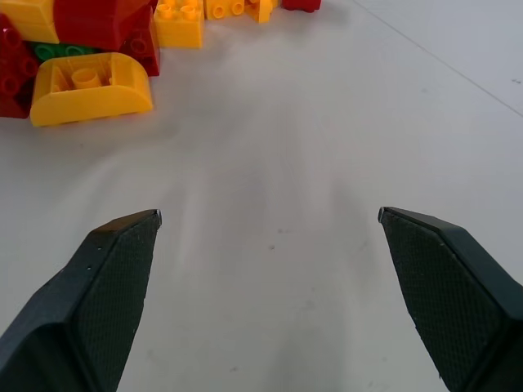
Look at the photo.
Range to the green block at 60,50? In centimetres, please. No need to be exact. about 16 centimetres
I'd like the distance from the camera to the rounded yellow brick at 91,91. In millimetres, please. about 153 millimetres
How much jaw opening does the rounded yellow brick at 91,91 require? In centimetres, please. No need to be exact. about 3 centimetres
